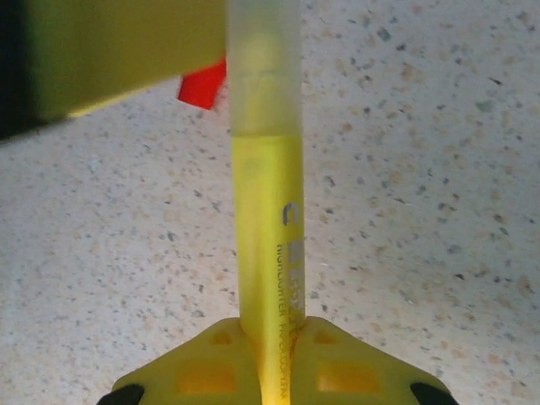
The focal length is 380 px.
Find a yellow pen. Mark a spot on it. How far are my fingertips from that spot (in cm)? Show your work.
Where the fingertips would meet: pixel (276, 342), depth ≈ 9.3 cm
Yellow pen: pixel (263, 41), depth ≈ 6.7 cm
Ahead = object depth - fingertip depth = 6.7 - 9.3 = -2.6 cm
Right of the fingertips ≈ -0.3 cm
Down from the fingertips ≈ -6.3 cm
Distance = √(ahead² + right² + down²) = √((-2.6)² + (-0.3)² + (-6.3)²) = 6.8 cm
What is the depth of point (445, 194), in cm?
11.5
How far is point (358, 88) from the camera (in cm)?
13.0
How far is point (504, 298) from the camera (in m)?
0.107
